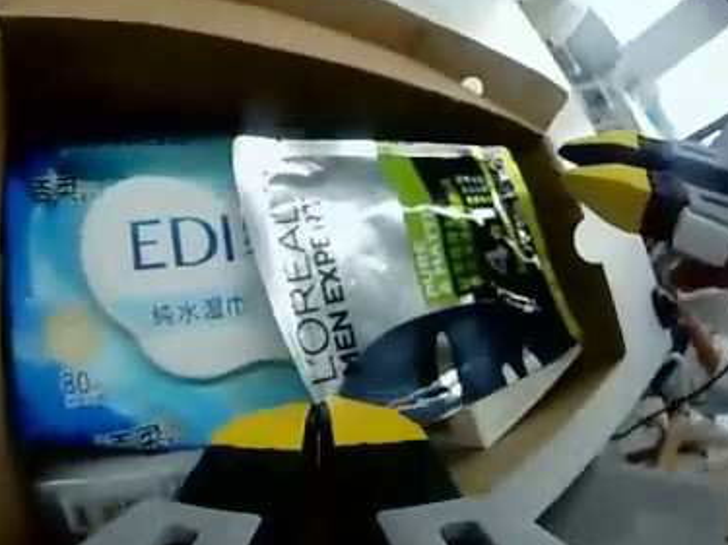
distance camera to the silver-and-green pouch @ column 412, row 282 = 15.5cm
farthest of the spot at pixel column 505, row 365 and the spot at pixel column 358, row 454 = the spot at pixel column 505, row 365
the spot at pixel column 408, row 18 depth value = 29.6cm
camera depth of the spot at pixel column 602, row 375 = 19.6cm
the spot at pixel column 577, row 136 z distance from camera = 62.4cm
distance camera to the spot at pixel column 268, row 421 = 9.6cm
the spot at pixel column 606, row 14 depth value = 355.8cm
the silver-and-green pouch @ column 412, row 282 / the spot at pixel column 577, row 136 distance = 63.7cm
